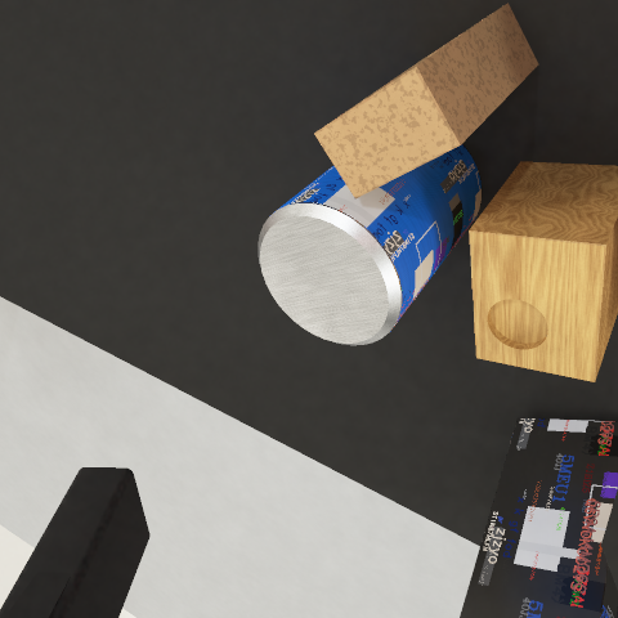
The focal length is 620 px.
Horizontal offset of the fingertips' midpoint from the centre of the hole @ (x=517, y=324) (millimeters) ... 80 mm
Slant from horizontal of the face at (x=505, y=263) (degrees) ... 0 deg
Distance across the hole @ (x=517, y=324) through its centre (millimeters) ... 28 mm
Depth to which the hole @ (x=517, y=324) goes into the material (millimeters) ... 5 mm
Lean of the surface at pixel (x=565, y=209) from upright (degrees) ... 0 deg
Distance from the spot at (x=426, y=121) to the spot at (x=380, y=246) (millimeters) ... 55 mm
